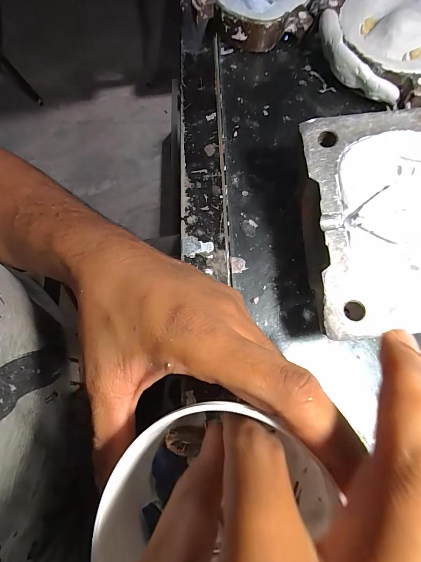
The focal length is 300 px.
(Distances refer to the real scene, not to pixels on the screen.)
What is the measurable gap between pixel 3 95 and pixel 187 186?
139.9 cm

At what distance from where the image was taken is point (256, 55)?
0.26 m

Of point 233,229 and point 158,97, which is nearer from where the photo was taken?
point 233,229

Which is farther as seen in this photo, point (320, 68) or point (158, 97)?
point (158, 97)

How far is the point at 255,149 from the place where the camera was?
0.23m

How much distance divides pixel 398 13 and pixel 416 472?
0.31 metres

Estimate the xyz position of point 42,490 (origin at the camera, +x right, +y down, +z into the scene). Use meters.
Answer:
(-0.132, 0.163, 0.241)

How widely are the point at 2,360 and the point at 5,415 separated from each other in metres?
0.04

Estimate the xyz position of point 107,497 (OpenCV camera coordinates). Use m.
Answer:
(-0.039, 0.081, 0.116)

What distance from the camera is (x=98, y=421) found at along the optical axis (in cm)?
13.7

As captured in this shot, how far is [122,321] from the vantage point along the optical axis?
0.450ft

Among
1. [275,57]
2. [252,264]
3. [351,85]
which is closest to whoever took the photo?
[252,264]

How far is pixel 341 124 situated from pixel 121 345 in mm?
170

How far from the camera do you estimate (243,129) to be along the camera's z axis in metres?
0.24

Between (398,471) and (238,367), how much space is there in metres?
0.05

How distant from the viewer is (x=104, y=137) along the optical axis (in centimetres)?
124.7

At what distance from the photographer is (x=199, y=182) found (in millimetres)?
224

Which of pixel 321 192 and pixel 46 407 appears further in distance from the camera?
pixel 46 407

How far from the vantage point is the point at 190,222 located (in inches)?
8.42

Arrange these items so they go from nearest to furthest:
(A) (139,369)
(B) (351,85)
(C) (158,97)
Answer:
(A) (139,369)
(B) (351,85)
(C) (158,97)

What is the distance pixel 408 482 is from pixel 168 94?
1433mm

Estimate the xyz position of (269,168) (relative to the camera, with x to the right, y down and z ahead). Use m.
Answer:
(0.045, -0.086, 0.227)

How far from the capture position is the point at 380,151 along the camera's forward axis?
0.17 m
